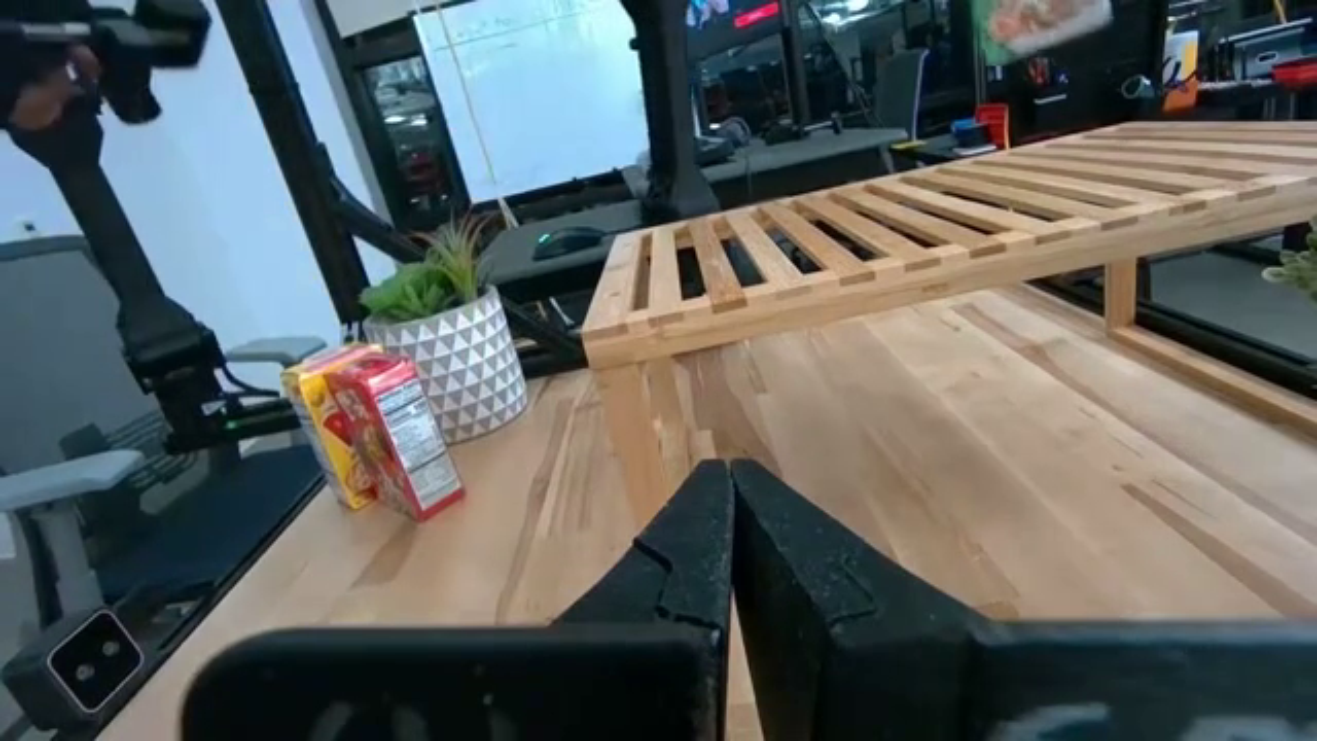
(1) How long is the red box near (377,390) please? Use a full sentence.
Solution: The estimated length of the red box near (377,390) is 13.2 cm.
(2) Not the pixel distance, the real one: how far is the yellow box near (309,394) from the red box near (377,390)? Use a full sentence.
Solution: The 3D distance between the yellow box near (309,394) and the red box near (377,390) comes to 8.0 cm.
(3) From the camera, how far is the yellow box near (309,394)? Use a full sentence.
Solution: The distance from the camera to the yellow box near (309,394) is 52.1 cm.
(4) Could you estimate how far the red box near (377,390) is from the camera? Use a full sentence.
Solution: In this image, the depth of the red box near (377,390) is roughly 48.3 cm.
